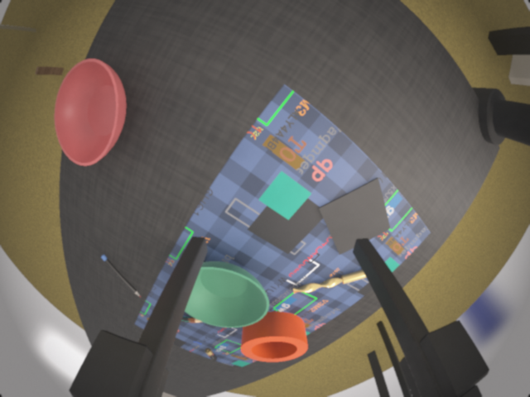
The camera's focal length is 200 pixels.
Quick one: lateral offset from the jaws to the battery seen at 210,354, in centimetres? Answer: Probably 13.1 centimetres left.
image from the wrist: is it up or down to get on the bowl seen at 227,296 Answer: Down.
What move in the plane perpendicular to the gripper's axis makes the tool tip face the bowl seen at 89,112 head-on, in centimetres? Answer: Slide 22.4 centimetres left and 9.9 centimetres up.
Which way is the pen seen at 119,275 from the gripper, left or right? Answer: For the pen seen at 119,275, it's left.
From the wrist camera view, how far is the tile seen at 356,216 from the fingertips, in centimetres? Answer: About 15.1 centimetres from the tile seen at 356,216.
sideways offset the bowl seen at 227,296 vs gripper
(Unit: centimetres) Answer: My estimate is 6.6 centimetres left.
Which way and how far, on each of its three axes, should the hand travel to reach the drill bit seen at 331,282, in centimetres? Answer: The fingertips need to go 8.2 centimetres right, 14.0 centimetres down and 10.6 centimetres forward.
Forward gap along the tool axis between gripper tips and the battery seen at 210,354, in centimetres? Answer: Roughly 10.5 centimetres.
